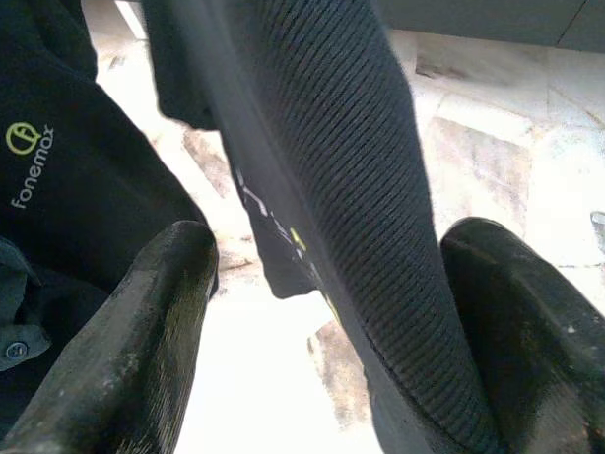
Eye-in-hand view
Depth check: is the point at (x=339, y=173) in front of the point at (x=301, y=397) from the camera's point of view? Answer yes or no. yes
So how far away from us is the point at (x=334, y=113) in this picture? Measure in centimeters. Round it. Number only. 6
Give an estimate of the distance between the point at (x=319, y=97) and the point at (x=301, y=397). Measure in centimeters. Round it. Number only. 75
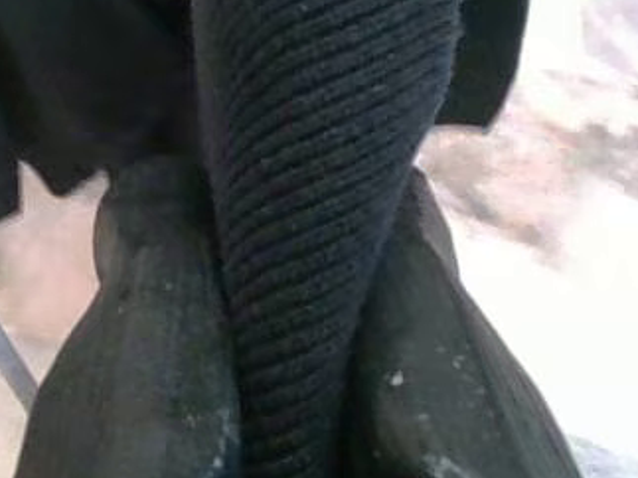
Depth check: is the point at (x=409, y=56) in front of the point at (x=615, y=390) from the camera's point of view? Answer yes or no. yes
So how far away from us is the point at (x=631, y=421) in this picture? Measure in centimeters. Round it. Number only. 83
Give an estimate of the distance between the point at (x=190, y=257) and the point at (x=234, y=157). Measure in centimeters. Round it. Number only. 1
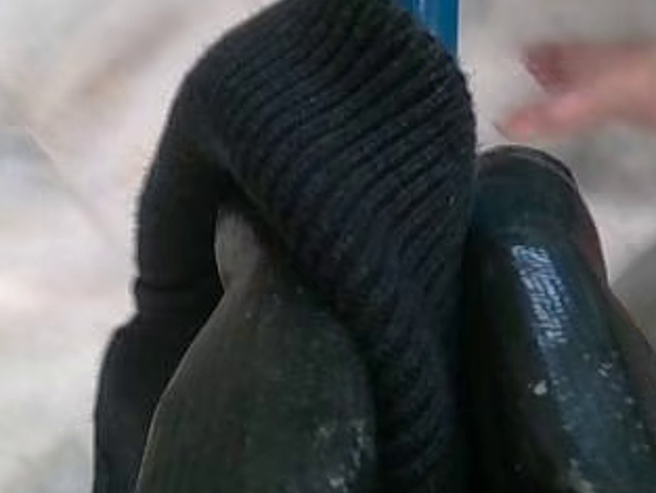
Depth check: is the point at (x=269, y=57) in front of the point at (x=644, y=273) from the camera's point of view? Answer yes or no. yes
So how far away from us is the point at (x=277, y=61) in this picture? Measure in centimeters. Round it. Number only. 7
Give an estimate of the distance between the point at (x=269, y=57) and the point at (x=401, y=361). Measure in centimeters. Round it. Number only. 3
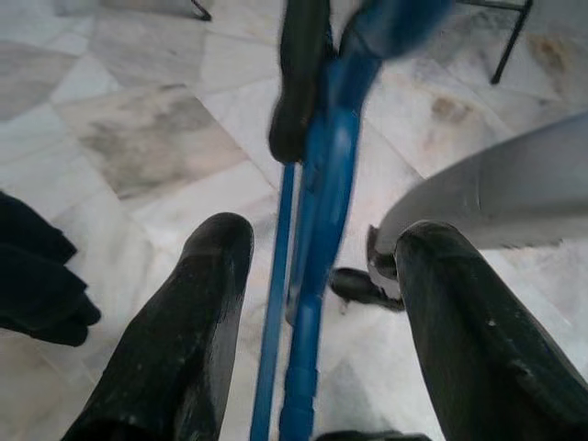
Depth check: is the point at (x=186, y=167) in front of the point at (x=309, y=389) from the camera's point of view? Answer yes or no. no
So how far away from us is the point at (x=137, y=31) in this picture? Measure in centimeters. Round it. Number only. 103
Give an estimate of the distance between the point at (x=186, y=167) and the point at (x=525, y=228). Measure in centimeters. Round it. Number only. 77
